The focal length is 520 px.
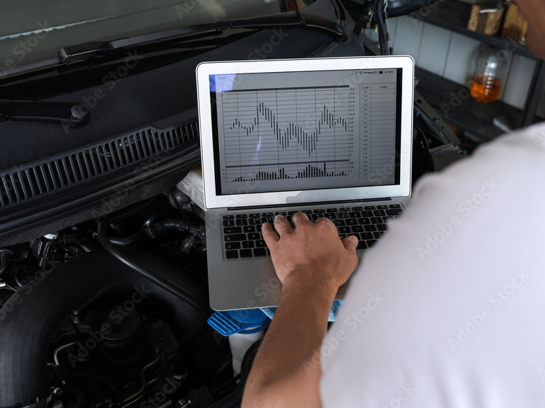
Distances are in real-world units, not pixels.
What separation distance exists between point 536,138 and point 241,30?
2.86 ft

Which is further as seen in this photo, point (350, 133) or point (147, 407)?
point (350, 133)

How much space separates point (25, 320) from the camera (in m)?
0.87

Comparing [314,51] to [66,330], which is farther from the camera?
[314,51]

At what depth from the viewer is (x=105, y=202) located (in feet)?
3.03

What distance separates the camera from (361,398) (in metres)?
0.39

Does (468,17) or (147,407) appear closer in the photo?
(147,407)

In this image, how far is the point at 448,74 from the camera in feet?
9.99

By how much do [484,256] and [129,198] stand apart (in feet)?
2.36

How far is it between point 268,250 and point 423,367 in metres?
0.59

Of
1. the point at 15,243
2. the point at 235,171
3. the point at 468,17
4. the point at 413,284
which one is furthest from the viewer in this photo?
the point at 468,17

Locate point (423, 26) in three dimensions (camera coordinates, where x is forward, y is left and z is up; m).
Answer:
(3.09, -0.90, 1.05)

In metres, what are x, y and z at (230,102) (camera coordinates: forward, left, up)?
(0.99, 0.08, 0.19)

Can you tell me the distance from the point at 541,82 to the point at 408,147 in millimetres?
1629

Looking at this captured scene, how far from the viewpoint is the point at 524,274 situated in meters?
0.35

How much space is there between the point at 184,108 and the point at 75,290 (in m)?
0.39

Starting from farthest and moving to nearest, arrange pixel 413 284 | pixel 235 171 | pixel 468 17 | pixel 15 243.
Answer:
1. pixel 468 17
2. pixel 235 171
3. pixel 15 243
4. pixel 413 284

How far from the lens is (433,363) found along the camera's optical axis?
14.4 inches

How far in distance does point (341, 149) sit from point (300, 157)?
85mm

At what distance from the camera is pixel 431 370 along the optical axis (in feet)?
1.20

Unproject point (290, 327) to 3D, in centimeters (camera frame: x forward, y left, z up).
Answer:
(60, -2, -14)

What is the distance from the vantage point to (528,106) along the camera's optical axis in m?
2.44

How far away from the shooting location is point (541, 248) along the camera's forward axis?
1.14 ft
